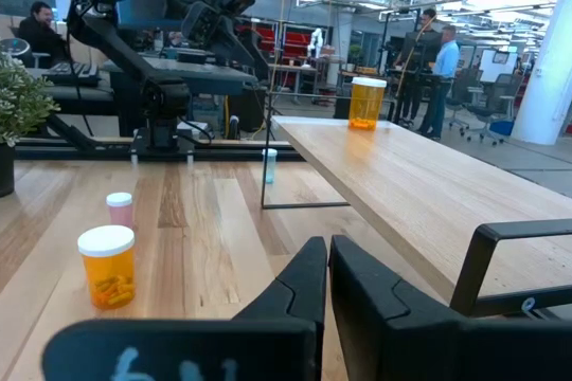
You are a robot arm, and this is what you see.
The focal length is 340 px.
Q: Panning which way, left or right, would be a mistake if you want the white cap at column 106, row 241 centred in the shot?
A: right
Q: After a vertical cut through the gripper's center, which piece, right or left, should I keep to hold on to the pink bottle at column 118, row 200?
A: left
